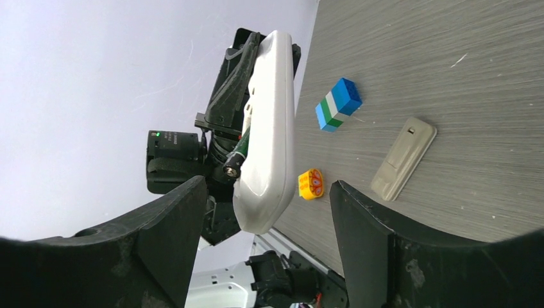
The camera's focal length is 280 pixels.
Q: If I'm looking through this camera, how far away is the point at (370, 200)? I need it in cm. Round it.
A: 11 centimetres
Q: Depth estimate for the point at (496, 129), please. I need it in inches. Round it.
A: 13 inches
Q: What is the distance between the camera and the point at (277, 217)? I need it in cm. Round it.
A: 13 centimetres
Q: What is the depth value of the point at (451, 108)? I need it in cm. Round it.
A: 38 centimetres
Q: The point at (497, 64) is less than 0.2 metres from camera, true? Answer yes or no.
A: no
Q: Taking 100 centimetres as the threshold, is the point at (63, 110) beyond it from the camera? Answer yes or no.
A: no
